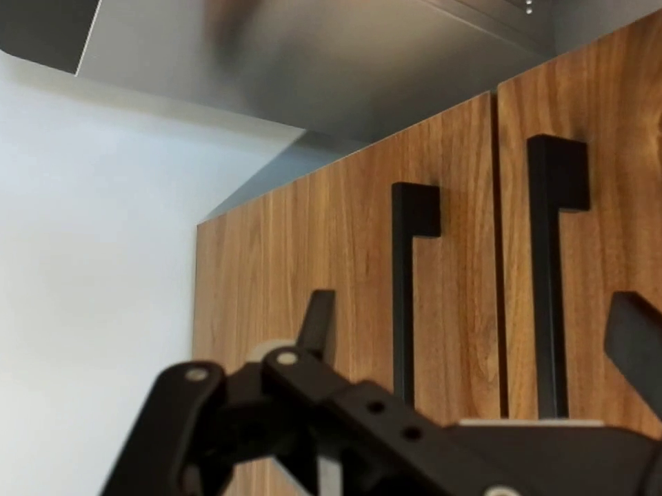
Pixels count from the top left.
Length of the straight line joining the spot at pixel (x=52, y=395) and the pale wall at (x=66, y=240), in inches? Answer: 8.3 in.
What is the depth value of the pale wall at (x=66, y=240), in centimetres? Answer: 73.8 cm.
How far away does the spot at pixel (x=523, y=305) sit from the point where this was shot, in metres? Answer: 0.263 m.
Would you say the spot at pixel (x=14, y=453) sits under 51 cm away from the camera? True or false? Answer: False.
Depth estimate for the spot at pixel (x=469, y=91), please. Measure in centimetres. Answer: 66.8 cm.
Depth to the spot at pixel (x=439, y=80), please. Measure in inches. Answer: 25.2 in.
